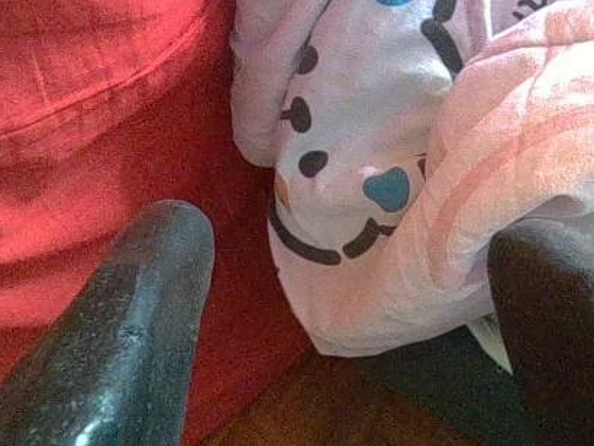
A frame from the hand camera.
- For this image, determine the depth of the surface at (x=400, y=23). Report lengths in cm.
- Approximately 29.0 centimeters.
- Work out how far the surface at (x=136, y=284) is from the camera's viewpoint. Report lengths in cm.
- Approximately 7.3 centimeters.
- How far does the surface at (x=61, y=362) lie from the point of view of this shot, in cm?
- Approximately 6.3 centimeters.
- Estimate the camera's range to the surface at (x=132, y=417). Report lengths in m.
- Approximately 0.063 meters.
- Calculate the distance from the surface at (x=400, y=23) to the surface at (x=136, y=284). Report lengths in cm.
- Approximately 25.2 centimeters.
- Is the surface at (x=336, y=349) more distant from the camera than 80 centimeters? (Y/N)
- N.
